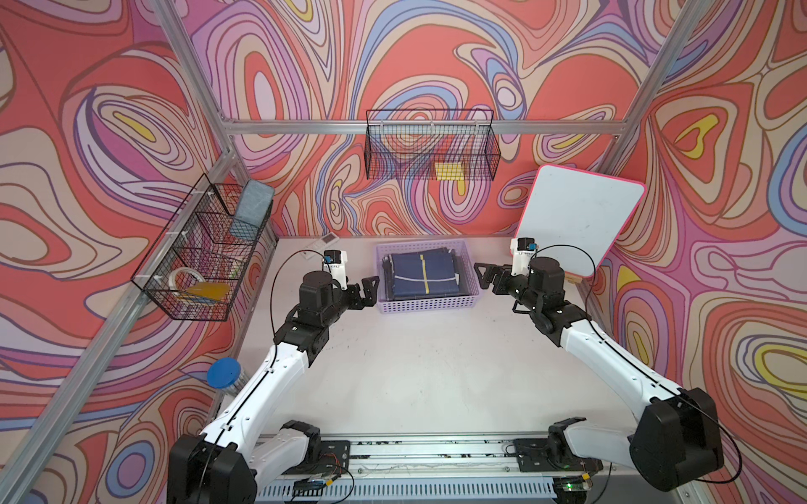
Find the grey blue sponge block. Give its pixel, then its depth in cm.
(256, 199), 82.2 cm
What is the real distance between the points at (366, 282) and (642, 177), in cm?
81.4
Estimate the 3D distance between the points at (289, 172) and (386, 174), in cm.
32.9
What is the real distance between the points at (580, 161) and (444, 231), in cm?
52.3
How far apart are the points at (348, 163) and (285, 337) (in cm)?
66.3
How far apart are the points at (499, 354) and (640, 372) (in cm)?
47.9
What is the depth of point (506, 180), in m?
1.09
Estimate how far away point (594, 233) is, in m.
0.92
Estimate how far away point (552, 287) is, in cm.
61.8
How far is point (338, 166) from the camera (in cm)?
103.9
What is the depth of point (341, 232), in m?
1.23
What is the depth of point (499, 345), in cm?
94.3
